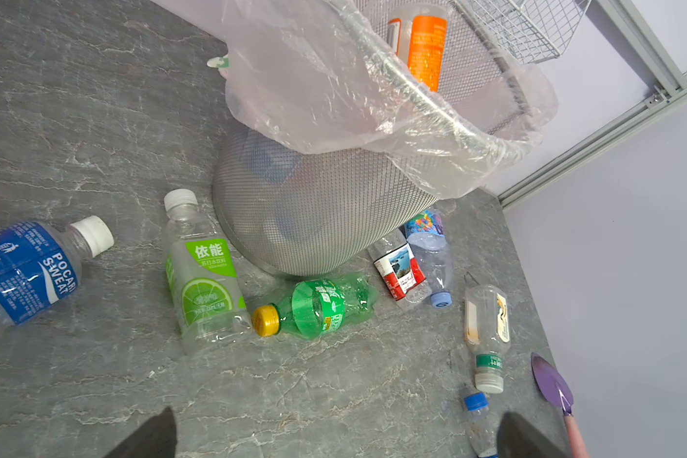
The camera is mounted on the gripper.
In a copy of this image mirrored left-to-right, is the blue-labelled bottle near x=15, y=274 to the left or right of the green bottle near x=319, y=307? Right.
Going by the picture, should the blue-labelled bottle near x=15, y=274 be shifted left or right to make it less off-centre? Right.
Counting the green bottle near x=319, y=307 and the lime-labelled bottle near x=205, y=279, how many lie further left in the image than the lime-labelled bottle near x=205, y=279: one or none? None.
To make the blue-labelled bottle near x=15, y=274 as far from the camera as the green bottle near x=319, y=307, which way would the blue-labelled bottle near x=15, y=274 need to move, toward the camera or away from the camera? Away from the camera.
